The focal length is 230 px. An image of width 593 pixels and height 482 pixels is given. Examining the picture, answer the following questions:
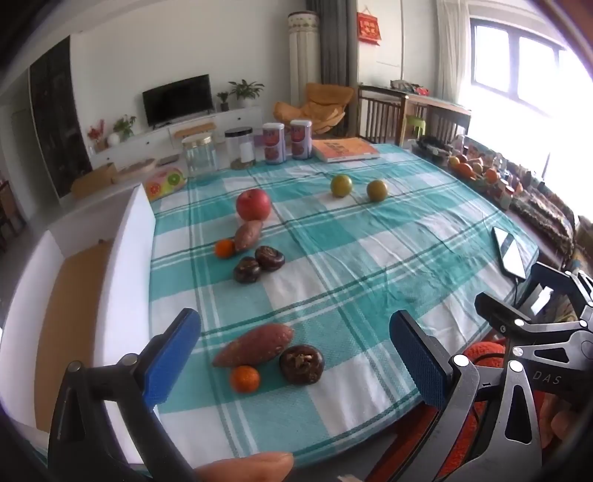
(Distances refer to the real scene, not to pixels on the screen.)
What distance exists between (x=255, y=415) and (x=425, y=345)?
0.202m

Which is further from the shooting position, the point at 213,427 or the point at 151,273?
the point at 151,273

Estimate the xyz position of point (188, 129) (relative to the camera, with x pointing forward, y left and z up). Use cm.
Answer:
(221.9, 122.6, 134.9)

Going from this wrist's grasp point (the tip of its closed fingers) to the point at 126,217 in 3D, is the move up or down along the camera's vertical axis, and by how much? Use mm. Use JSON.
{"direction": "up", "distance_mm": 81}

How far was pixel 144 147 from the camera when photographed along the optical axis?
84.79 inches

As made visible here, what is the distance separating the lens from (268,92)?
249.5 centimetres

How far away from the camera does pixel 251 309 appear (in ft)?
0.969

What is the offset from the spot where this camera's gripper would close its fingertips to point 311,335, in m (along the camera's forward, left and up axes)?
(0.131, -0.021, -0.074)

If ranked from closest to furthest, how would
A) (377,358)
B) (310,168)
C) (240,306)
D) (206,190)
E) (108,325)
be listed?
(108,325) → (377,358) → (240,306) → (206,190) → (310,168)

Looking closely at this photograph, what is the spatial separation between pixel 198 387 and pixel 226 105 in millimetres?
2988

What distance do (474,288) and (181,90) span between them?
3.120 meters

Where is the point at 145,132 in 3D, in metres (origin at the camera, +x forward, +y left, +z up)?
(2.156, 1.854, 1.413)

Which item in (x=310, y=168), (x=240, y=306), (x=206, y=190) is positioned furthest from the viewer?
(x=310, y=168)

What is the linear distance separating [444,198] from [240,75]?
9.395 feet

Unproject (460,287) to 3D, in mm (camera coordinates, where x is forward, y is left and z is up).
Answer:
(298, -272, -68)

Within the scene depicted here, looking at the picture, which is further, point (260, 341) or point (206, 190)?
point (206, 190)

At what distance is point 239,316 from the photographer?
0.940ft

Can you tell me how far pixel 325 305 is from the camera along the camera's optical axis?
294 millimetres

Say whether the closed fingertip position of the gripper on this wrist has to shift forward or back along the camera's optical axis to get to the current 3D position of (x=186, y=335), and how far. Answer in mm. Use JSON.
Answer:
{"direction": "back", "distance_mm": 37}

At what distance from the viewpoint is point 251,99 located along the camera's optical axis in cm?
245.5

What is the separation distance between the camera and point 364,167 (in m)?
0.633

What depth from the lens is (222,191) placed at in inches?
21.34

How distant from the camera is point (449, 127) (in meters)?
2.314

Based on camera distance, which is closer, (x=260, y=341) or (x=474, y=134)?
(x=260, y=341)

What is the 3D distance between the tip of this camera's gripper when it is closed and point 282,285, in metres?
0.194

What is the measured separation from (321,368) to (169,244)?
1.148 feet

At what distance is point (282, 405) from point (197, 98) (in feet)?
10.031
